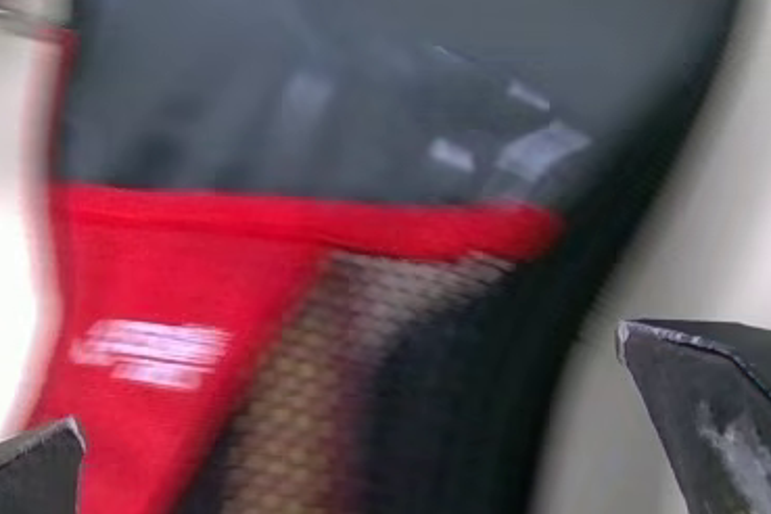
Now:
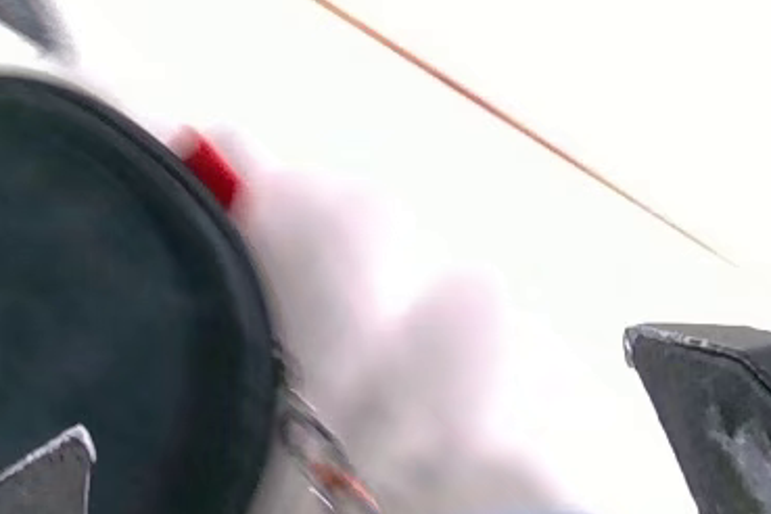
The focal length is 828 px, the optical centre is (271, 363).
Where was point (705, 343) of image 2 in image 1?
on the gripper
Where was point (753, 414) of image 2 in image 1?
on the gripper
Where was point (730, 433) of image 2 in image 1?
on the gripper
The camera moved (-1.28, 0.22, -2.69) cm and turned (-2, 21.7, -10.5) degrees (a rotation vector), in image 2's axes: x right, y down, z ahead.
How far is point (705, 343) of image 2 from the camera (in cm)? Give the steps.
Same point in image 1: it moves with the camera, so can't triangulate
Estimated depth: about 8.4 cm
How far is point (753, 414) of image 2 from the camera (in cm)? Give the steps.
Same point in image 1: it moves with the camera, so can't triangulate
Estimated depth: about 7.6 cm
